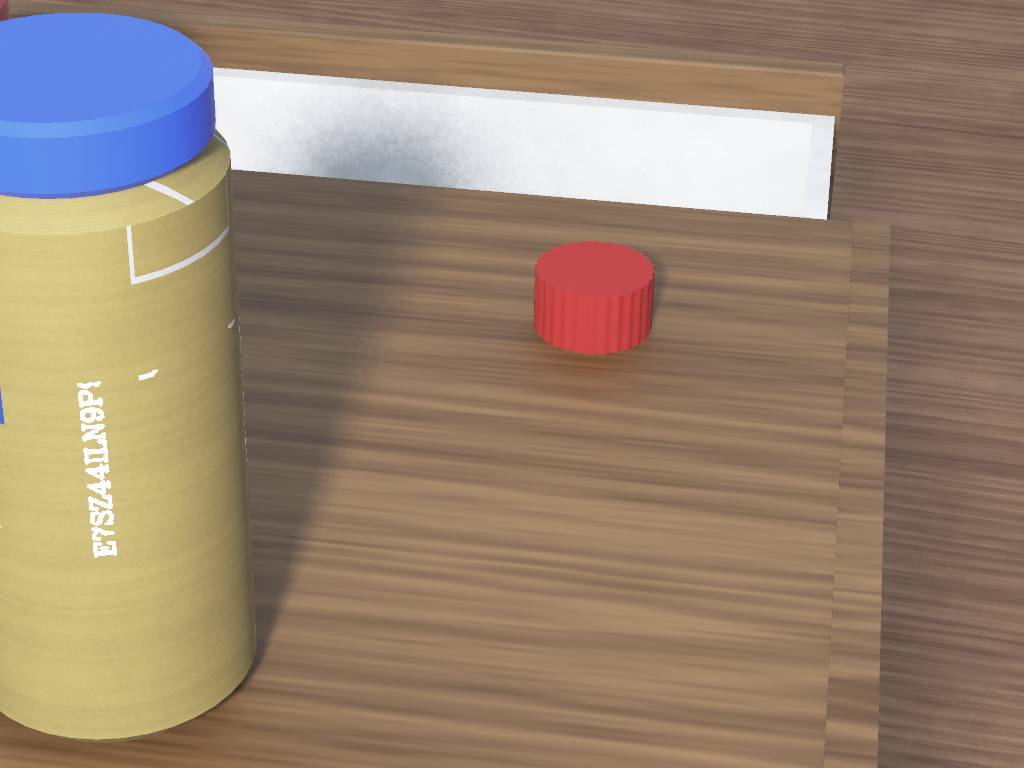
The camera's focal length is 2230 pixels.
<question>Find the depth of the jar at (118, 384). (Unit: mm) Return JSON.</question>
<answer>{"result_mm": 421}</answer>
<question>which is deeper point (733, 201) or the cap at (593, 297)
Return JSON.</question>
<answer>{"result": "point (733, 201)"}</answer>
<question>distance from camera to point (251, 335)? (Unit: mm) Return JSON.</question>
<answer>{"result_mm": 619}</answer>
<question>What depth would a depth sensor at the camera report for point (299, 740)? (Unit: mm) Return JSON.</question>
<answer>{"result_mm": 473}</answer>
